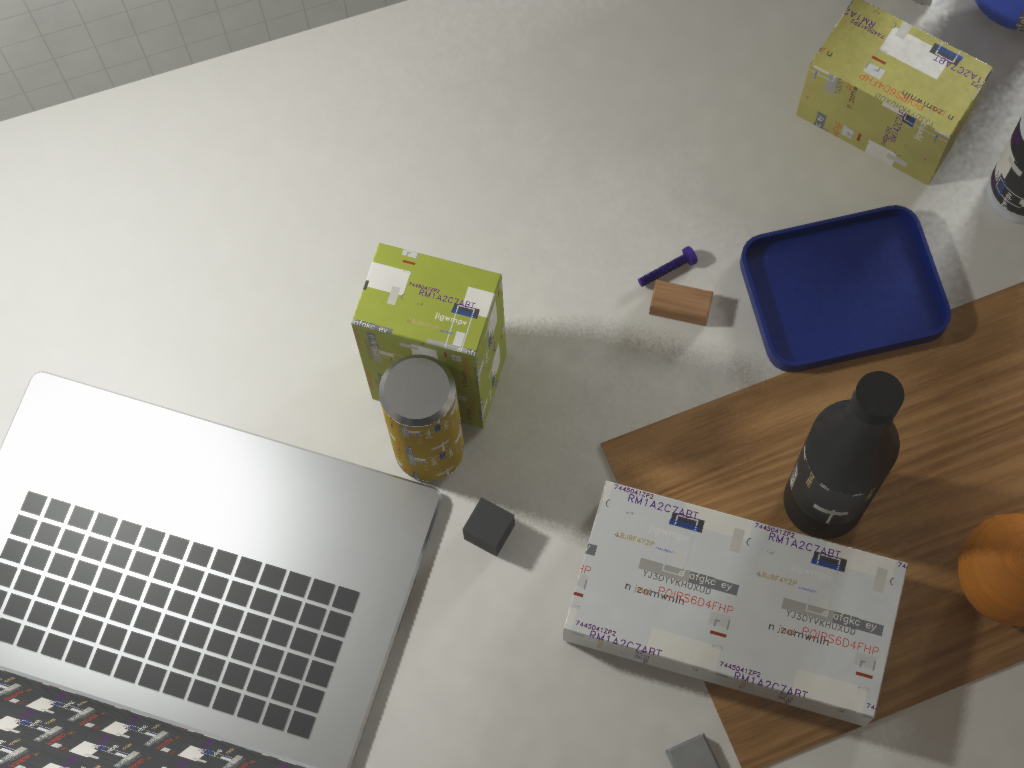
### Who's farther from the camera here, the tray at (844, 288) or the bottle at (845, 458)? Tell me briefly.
The tray lies farther out.

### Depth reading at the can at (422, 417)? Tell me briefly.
It's 116 centimetres away.

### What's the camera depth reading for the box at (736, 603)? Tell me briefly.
Maybe 121 centimetres.

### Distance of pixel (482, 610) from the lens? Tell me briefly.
About 125 centimetres.

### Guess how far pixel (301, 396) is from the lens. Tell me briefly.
Depth: 131 centimetres.

